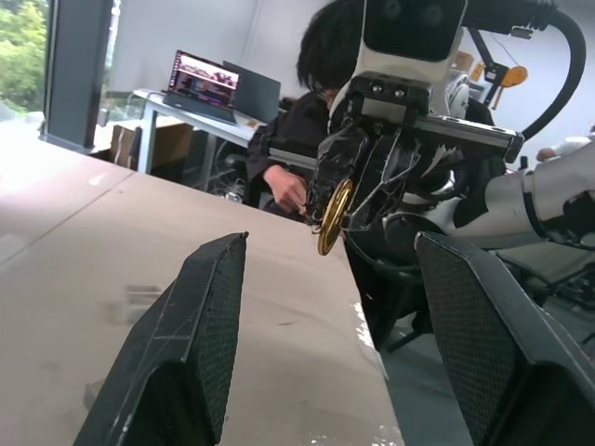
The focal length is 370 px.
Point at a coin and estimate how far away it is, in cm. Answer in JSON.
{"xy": [334, 215], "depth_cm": 12.2}
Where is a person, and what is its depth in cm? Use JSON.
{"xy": [298, 139], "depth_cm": 93.4}
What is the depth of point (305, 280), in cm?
48.7
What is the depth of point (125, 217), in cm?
48.0
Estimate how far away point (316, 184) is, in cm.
13.1
